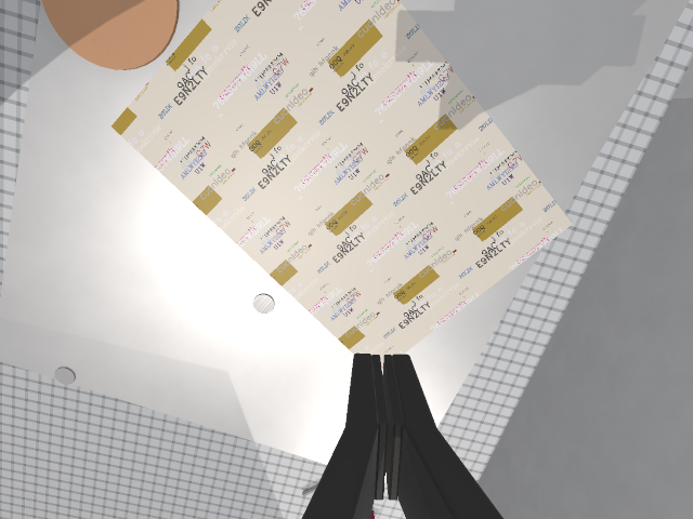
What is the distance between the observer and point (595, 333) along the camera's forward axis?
753 millimetres

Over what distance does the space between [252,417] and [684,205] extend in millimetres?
683

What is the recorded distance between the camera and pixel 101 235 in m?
0.343

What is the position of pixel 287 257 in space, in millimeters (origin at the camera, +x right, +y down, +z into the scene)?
(-49, -1, 349)

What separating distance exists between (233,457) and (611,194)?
0.415 metres

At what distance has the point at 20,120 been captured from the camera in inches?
12.37

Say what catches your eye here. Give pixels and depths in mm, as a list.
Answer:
- coin (263,303): 361 mm

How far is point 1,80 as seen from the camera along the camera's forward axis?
1.000 feet

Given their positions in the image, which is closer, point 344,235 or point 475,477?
point 344,235

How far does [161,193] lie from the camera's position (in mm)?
331

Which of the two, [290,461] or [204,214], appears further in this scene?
[290,461]

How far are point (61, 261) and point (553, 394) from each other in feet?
2.736

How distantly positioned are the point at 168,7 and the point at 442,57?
190 millimetres

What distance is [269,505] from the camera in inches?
17.41

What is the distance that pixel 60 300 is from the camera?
363 millimetres

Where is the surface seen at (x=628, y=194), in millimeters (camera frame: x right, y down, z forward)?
(508, -118, 762)

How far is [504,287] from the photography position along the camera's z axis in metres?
0.357

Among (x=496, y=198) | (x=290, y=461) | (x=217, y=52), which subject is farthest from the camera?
(x=290, y=461)
